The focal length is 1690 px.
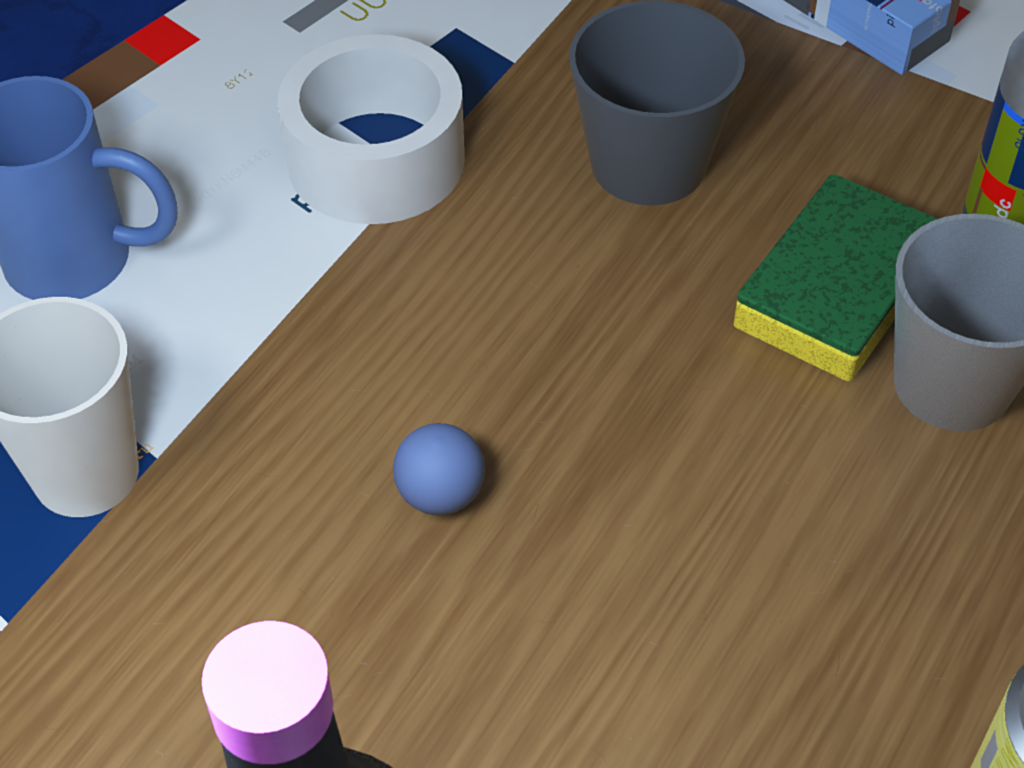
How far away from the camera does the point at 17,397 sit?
2.576ft

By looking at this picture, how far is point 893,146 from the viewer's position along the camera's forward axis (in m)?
0.948

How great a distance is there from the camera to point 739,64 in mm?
876

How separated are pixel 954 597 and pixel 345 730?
0.280m

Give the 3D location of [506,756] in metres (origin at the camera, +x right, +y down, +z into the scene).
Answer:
(-0.002, 0.159, 0.721)

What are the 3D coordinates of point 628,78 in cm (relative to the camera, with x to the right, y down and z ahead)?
(6.4, -16.9, 93.4)

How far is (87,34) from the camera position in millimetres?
2302

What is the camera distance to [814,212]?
2.890 feet

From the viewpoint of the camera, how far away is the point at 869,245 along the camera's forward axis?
866 mm

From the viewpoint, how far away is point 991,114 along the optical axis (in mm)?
839

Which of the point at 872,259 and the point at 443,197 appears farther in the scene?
the point at 443,197

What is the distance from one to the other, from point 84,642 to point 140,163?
236mm

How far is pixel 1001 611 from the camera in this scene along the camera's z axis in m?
0.763

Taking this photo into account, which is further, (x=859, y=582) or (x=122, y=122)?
(x=122, y=122)

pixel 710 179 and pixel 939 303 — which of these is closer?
pixel 939 303

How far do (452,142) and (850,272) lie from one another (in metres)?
0.221

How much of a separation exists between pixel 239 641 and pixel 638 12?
0.577m
